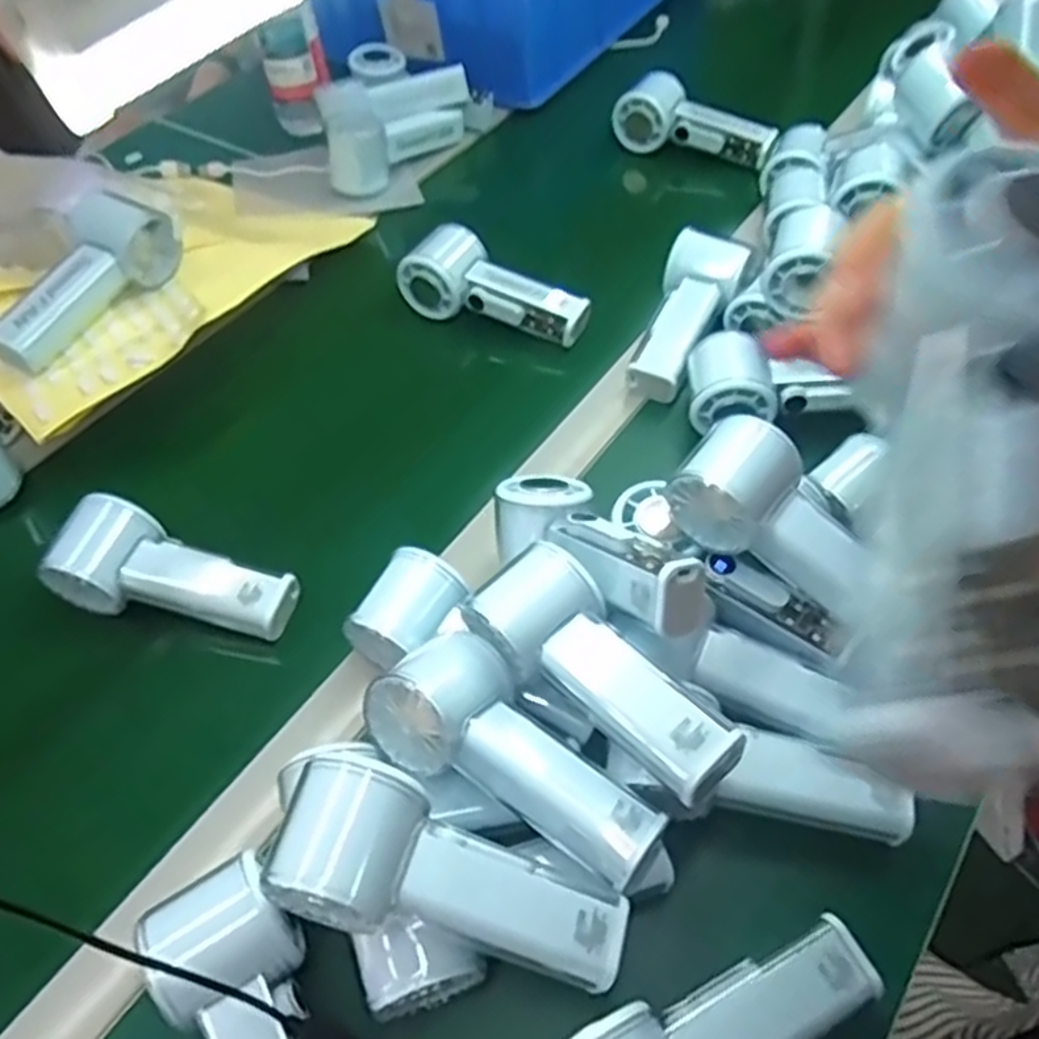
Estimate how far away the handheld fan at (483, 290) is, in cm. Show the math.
Opposite edges: (410, 252), (571, 346)
Physical span ≈ 14.9 cm
Apparent span = √((571 − 410)² + (346 − 252)²) = 186 px
Focal length ≈ 850 px
Distance from the camera = focal length × physical span / apparent span = 850 × 14.9 / 186 = 68.1 cm
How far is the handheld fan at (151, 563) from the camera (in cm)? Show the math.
Opposite edges: (57, 533), (282, 634)
Physical span ≈ 15.2 cm
Apparent span = √((282 − 57)² + (634 − 533)²) = 247 px
Distance from the camera = focal length × physical span / apparent span = 850 × 15.2 / 247 = 52.3 cm
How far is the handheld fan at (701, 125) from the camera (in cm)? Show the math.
Opposite edges: (620, 96), (758, 169)
Physical span ≈ 15.1 cm
Apparent span = √((758 − 620)² + (169 − 96)²) = 156 px
Distance from the camera = focal length × physical span / apparent span = 850 × 15.1 / 156 = 82.3 cm
